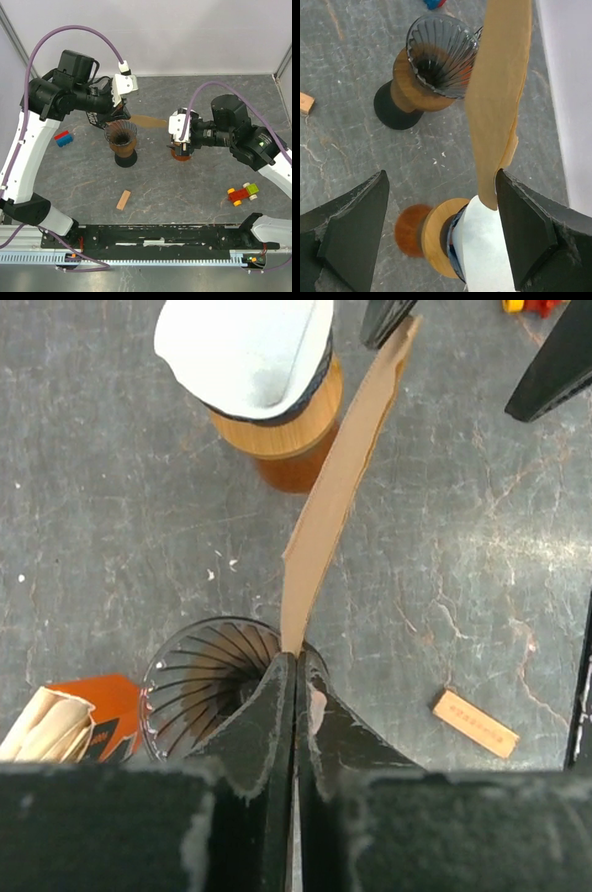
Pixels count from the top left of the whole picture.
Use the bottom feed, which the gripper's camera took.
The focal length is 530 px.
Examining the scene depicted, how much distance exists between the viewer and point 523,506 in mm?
488

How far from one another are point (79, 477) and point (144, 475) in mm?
71

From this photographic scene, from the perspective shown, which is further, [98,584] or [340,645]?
[98,584]

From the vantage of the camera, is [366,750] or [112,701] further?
[112,701]

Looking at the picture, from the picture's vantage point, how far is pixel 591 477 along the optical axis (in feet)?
1.579

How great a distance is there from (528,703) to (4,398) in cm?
61.5

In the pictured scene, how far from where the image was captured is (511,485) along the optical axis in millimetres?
491

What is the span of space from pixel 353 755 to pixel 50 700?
0.381 metres

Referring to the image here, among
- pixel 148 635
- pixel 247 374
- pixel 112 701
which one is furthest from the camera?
pixel 148 635

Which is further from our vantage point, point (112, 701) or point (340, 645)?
point (340, 645)

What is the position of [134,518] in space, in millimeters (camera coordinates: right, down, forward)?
(-163, -78, 541)

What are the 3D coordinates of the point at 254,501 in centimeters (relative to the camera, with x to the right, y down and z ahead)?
(-4.0, -9.2, 52.5)

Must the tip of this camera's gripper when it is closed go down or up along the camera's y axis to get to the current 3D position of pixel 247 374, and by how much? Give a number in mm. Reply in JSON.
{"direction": "up", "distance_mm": 148}

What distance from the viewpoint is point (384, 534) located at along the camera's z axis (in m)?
0.504

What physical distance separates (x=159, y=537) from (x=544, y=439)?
1.247ft

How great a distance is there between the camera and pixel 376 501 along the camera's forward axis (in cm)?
50.8

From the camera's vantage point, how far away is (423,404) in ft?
1.668

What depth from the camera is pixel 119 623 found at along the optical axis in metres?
0.535

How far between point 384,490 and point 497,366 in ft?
0.520

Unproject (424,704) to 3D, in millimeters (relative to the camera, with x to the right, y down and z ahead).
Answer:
(118, 100, 487)

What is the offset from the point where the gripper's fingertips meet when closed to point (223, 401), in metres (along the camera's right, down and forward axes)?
(-0.041, -0.129, 0.152)

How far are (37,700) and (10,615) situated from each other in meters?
0.190

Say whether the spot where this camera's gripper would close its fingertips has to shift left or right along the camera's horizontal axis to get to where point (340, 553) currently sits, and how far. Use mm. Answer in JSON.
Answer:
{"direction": "right", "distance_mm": 42}

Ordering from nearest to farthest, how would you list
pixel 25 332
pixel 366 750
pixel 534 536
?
pixel 366 750, pixel 534 536, pixel 25 332

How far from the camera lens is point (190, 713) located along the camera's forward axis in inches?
13.65

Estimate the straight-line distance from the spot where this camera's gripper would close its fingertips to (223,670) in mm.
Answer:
220

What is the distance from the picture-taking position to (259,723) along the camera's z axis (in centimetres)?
9.5
